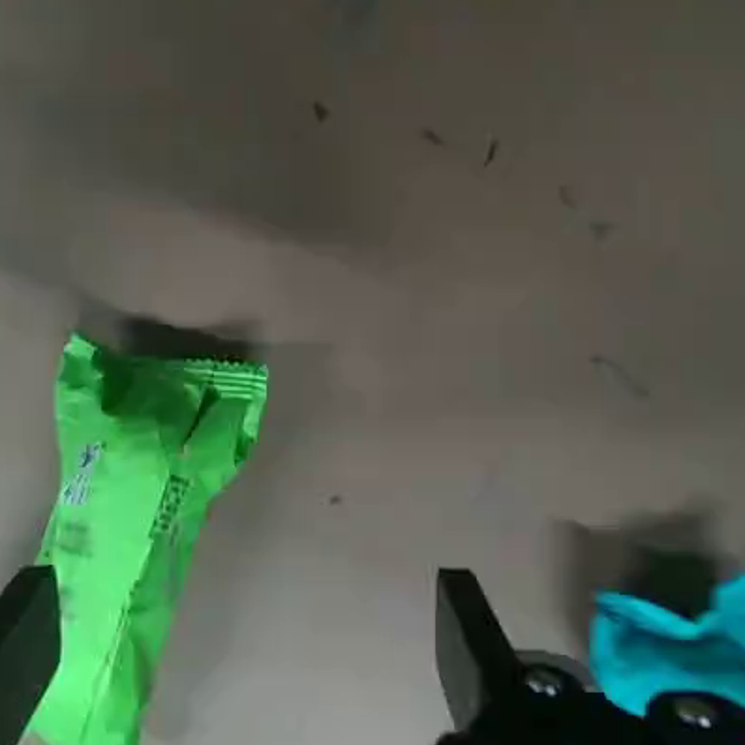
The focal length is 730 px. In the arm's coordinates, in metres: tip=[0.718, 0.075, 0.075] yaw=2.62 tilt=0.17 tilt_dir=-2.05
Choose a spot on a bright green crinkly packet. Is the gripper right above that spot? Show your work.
Bright green crinkly packet: at (139, 569)
Where the gripper would land: (266, 518)
Offset right in the picture ≈ -0.029 m
Offset up in the picture ≈ -0.004 m
Picture right, in the arm's axes = (cos(yaw), sin(yaw)) = (cos(2.62), sin(2.62)) = (-0.867, 0.498)
Picture up, in the arm's axes = (-sin(yaw), cos(yaw)) = (-0.498, -0.867)
Move = offset right · picture right + offset up · picture up = -0.029 · (-0.867, 0.498) + (-0.004) · (-0.498, -0.867) = (0.027, -0.011) m
Target = tip + move = (0.718, 0.075) + (0.027, -0.011) = (0.745, 0.064) m
Length of the move = √(0.027² + (-0.011)²) = 0.029 m
Lined up (within 0.02 m)? 0.029 ≥ 0.02, so no
